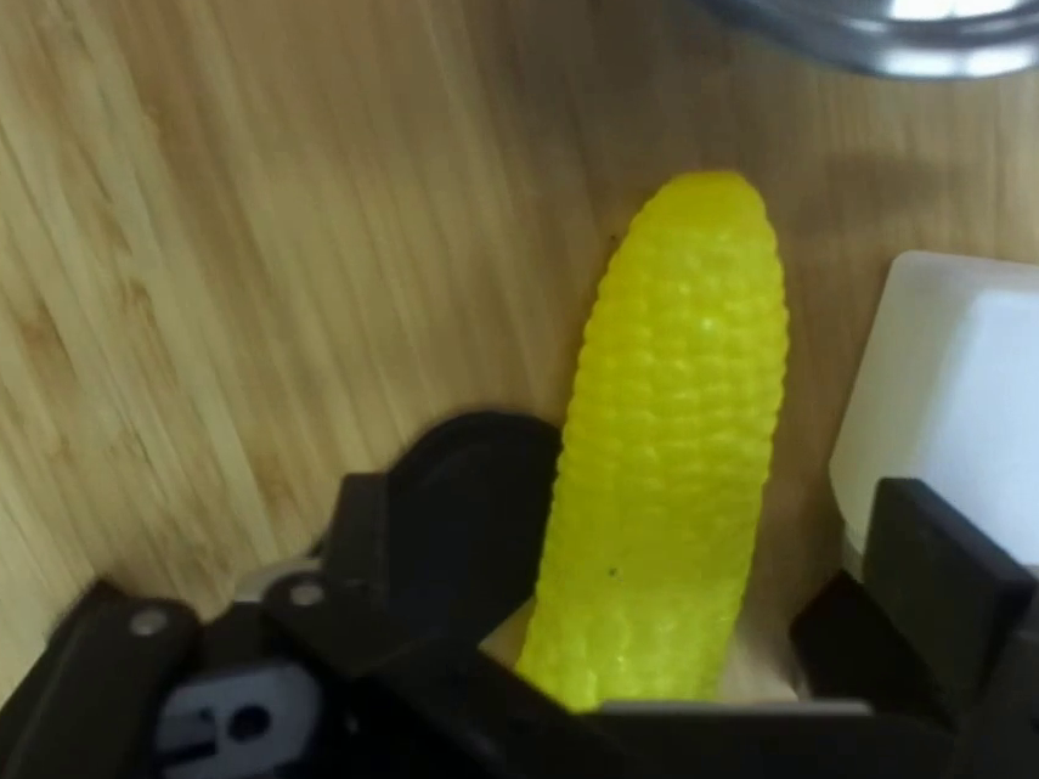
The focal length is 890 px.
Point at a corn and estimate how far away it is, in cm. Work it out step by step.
Position in the image: (662, 444)
Edge pixels: (563, 423), (770, 464)
Size in pixels = √((770 - 563)² + (464 - 423)²) = 211 px
True size ≈ 4.2 cm
Distance from the camera = focal length × true size / size in pixels = 890 × 4.2 / 211 = 17.7 cm
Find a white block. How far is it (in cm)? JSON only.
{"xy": [1016, 396], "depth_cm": 16.2}
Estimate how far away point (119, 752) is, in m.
0.09
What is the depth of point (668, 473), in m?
0.17
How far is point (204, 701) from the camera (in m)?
0.11
